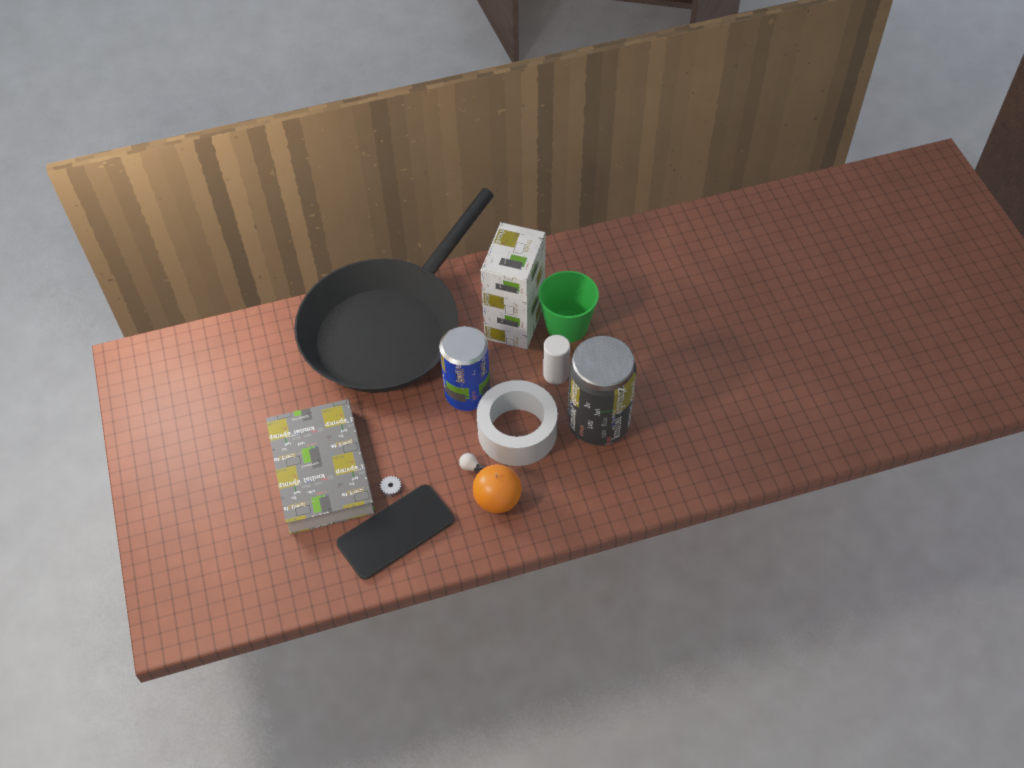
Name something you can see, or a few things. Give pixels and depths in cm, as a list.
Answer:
- pan (381, 317): 182.8 cm
- phone (395, 531): 161.9 cm

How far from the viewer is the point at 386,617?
2212 millimetres

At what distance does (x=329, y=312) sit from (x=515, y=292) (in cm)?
31.6

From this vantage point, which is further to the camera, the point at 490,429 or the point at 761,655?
the point at 761,655

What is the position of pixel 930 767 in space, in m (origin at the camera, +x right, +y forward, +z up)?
(0.706, 2.043, -0.647)

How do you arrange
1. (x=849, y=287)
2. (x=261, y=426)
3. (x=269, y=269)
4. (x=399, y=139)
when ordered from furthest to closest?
1. (x=269, y=269)
2. (x=399, y=139)
3. (x=849, y=287)
4. (x=261, y=426)

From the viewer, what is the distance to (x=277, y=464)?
1.652 m

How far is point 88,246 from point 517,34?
1.343m

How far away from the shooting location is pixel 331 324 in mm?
1822

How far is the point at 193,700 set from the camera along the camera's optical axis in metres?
2.129

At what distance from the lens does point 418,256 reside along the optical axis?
228.9cm

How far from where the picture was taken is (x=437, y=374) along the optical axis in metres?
1.772

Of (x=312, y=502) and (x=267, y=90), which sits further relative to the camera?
(x=267, y=90)

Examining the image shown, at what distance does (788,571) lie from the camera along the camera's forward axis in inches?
88.63

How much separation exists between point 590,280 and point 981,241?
25.19 inches

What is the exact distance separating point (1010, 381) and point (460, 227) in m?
0.839

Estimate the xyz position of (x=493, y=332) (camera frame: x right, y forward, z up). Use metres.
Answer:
(-0.027, 1.786, 0.076)

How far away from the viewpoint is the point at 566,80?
2.041 m
